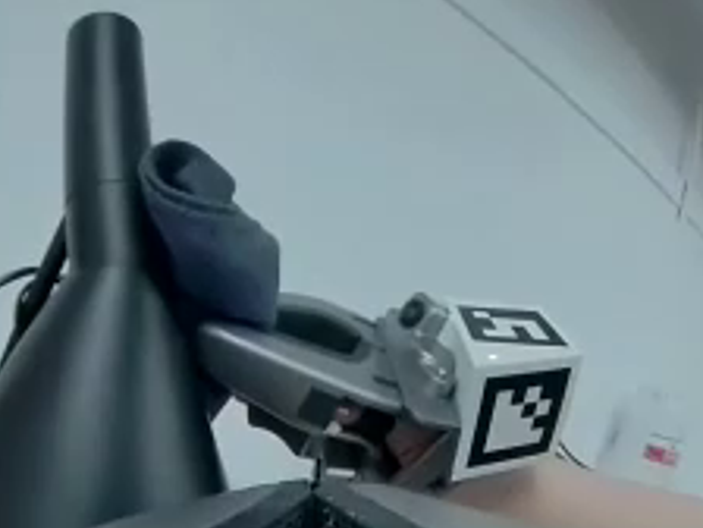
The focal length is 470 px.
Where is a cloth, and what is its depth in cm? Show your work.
Location: (224, 256)
Edges: (180, 142), (248, 321)
Apparent size = sqrt((248 - 180)^2 + (321 - 142)^2) = 191 px
True size ≈ 8.9 cm
Depth = focal length * true size / apparent size = 470 * 8.9 / 191 = 21.9 cm
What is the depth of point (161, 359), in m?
0.19
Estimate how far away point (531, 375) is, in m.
0.21
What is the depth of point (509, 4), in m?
1.41
